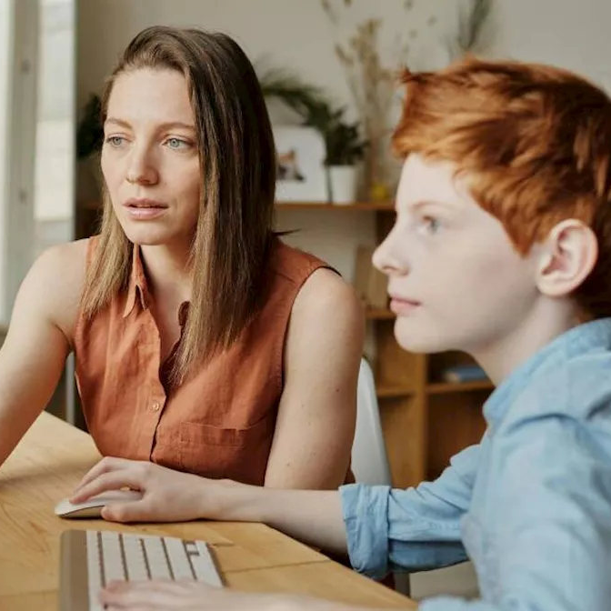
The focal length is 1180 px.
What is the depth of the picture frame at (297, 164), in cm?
396.1
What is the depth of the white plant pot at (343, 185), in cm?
398.8
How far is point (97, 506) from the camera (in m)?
1.269
